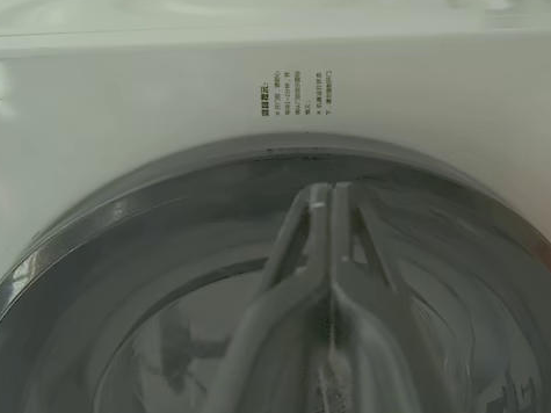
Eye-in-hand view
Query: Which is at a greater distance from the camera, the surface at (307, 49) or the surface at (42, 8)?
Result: The surface at (42, 8).
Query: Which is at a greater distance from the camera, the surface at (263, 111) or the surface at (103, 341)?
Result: The surface at (103, 341).
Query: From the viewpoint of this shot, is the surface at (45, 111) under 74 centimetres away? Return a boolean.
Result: True
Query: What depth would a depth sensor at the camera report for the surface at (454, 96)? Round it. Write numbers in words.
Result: Thirty-seven centimetres.
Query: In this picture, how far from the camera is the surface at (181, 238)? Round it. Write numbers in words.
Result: Thirty-nine centimetres.
